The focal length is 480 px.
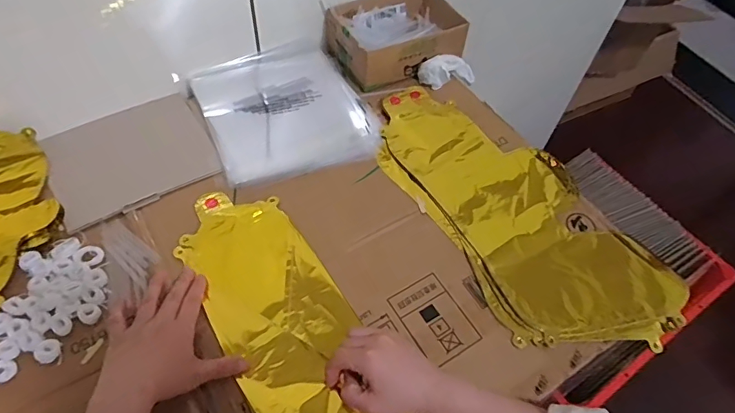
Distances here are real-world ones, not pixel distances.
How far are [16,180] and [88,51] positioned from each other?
18.4 cm

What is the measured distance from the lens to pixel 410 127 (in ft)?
2.193

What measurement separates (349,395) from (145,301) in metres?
0.231

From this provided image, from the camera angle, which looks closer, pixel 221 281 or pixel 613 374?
pixel 221 281

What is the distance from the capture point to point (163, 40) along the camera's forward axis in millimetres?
652

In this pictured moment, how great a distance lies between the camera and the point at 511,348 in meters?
0.516

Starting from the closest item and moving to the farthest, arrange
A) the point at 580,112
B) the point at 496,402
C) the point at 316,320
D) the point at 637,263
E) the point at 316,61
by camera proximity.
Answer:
the point at 496,402 < the point at 316,320 < the point at 637,263 < the point at 316,61 < the point at 580,112

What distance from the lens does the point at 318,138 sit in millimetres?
664

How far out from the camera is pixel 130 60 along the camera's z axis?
647 millimetres

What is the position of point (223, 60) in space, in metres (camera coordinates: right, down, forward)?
(-0.214, -0.217, 0.706)

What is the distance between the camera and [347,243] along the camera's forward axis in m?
0.560

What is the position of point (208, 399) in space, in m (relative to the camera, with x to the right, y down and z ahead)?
(-0.153, 0.187, 0.459)

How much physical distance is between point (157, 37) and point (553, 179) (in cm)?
57.4

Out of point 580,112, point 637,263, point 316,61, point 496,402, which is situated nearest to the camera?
point 496,402

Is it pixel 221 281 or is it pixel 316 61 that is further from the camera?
pixel 316 61

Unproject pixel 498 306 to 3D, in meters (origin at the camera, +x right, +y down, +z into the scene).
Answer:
(0.148, 0.114, 0.538)

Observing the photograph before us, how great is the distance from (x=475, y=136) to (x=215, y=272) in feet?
1.285

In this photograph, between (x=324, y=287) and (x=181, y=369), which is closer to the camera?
(x=181, y=369)

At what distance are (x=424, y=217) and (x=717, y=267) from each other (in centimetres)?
69.7

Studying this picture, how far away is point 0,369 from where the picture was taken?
454 mm

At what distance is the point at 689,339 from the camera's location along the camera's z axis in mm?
1548

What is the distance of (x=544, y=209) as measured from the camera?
614 mm

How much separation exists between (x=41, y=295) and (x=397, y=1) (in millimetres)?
656
